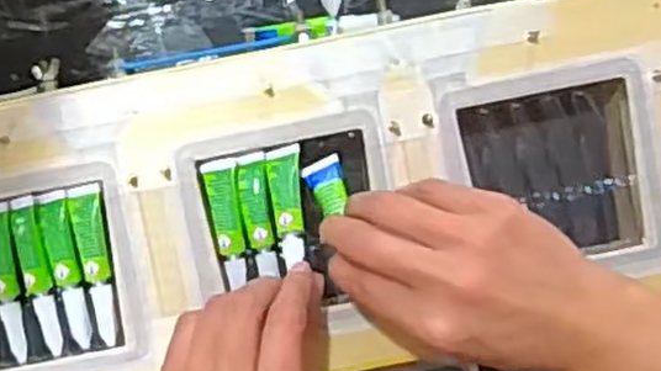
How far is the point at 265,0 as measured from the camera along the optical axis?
488mm

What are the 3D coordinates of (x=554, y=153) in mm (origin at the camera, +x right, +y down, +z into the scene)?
(116, -17, 471)

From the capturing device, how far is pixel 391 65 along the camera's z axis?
0.46 meters

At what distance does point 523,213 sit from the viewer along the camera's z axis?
38.8 centimetres

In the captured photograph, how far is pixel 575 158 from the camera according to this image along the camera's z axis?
0.47m

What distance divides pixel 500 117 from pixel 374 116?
6.7cm

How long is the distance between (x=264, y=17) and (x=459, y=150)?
0.426ft

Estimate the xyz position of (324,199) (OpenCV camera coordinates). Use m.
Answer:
(-0.003, 0.007, 0.448)

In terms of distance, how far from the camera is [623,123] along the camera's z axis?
464 mm

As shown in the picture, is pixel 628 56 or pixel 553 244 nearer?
pixel 553 244

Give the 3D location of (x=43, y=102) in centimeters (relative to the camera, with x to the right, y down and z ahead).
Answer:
(-14.6, -4.2, 44.4)

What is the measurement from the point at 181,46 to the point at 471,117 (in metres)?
0.16

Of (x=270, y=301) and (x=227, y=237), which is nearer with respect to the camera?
(x=270, y=301)

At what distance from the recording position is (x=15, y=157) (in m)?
0.44

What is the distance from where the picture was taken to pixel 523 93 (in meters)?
0.46

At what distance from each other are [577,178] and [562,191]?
1.0cm

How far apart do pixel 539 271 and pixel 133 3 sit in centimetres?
26.0

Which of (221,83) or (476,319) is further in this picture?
(221,83)

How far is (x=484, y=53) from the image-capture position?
0.46m

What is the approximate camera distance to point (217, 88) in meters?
0.45

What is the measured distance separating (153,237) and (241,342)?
0.10 m
